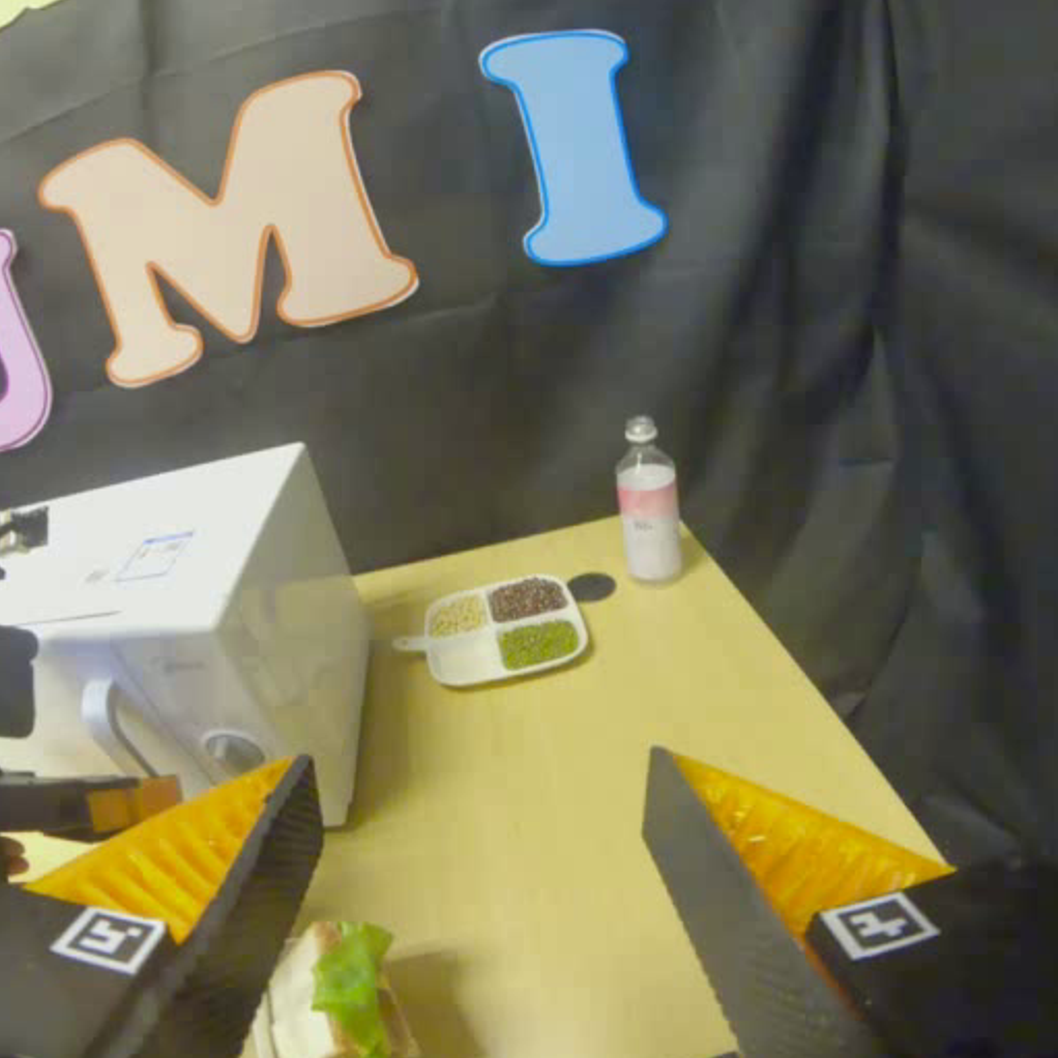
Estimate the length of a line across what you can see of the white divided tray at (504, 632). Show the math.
Real span: about 16.9 cm
Opposite edges: (419, 651), (582, 613)
Span in pixels = sqrt((582 - 419)^2 + (651 - 613)^2) = 167 px
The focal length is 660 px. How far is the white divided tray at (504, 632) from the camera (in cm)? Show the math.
Distance from the camera = focal length * real span / span in pixels = 660 * 16.9 / 167 = 66.8 cm
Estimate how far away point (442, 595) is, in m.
0.75
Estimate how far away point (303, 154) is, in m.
0.58
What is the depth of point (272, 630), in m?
0.43
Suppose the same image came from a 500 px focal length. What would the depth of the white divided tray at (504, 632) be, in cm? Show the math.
Distance from the camera = focal length * real span / span in pixels = 500 * 16.9 / 167 = 50.6 cm
